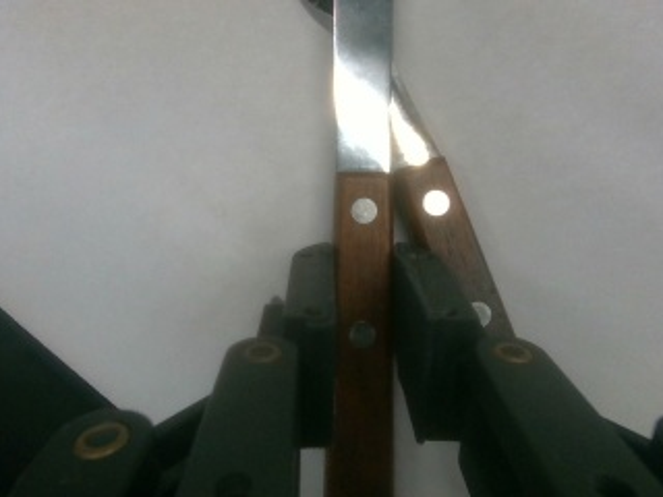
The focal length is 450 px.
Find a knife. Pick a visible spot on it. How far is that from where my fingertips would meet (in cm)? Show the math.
Where the fingertips would meet: at (358, 275), depth: about 11.2 cm
Knife: at (361, 448), depth: about 8.5 cm
Forward = object depth - fingertip depth = 8.5 - 11.2 = -2.7 cm
Right of the fingertips: about -0.1 cm
Down from the fingertips: about 3.1 cm
Straight-line distance = sqrt(forward^2 + right^2 + down^2) = sqrt((-2.7)^2 + (-0.1)^2 + 3.1^2) = 4.1 cm
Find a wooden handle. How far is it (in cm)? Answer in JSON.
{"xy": [431, 203], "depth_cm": 8.8}
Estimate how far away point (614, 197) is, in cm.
11.2
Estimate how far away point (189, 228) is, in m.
0.12
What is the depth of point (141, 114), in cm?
11.9
